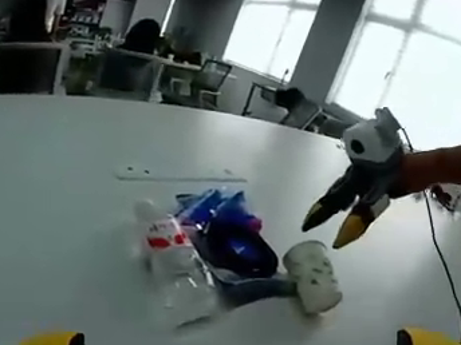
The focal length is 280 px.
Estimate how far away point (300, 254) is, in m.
0.369
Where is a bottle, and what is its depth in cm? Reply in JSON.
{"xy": [169, 257], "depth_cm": 29.0}
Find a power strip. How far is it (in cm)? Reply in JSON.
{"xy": [162, 174], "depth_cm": 54.0}
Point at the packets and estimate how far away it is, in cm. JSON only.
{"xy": [217, 209], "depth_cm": 41.9}
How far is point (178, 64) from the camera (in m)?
2.954
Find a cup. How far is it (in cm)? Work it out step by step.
Pixel: (314, 274)
Edges: (292, 284), (333, 269)
Size in pixels = √((333 - 292)² + (284 - 269)²) = 44 px
Actual size ≈ 5.7 cm
Depth = focal length · actual size / size in pixels = 280 · 5.7 / 44 = 36.3 cm
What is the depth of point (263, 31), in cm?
353.2
